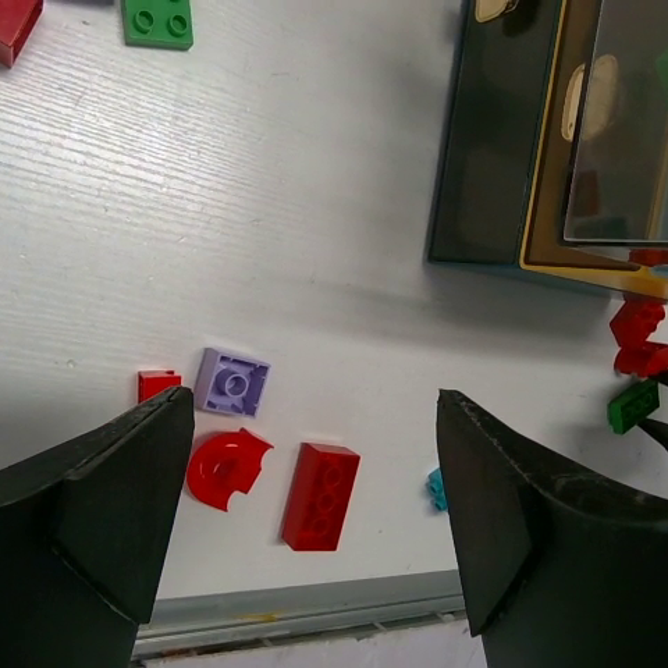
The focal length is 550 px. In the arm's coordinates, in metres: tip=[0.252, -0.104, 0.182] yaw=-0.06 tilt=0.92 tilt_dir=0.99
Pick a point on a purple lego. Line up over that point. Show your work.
Purple lego: pixel (228, 386)
Going straight down, the gripper lands at: (149, 337)
Gap right in the picture ≈ 0.040 m
Gap up in the picture ≈ -0.029 m
Picture right, in the arm's axes = (cos(yaw), sin(yaw)) = (cos(-0.06), sin(-0.06)) = (0.998, -0.060)
Picture up, in the arm's axes = (-sin(yaw), cos(yaw)) = (0.060, 0.998)
Move = gap right × picture right + gap up × picture up = 0.040 × (0.998, -0.060) + (-0.029) × (0.060, 0.998) = (0.038, -0.031) m
Goal = tip + move = (0.252, -0.104) + (0.038, -0.031) = (0.290, -0.135) m
Length of the move = √(0.038² + (-0.031)²) = 0.049 m
Lined up already (within 0.02 m)? 0.049 ≥ 0.02, so no
